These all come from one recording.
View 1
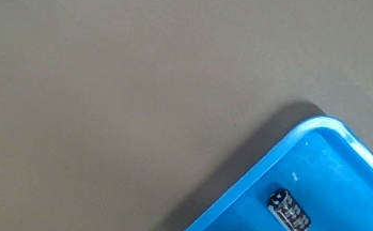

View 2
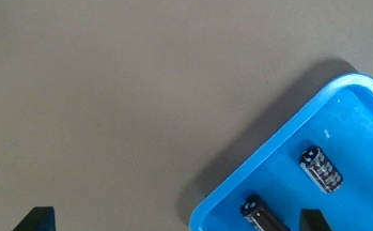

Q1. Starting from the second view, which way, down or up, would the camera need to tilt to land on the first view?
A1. up

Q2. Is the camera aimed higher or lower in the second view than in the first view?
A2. lower

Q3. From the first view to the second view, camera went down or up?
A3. down

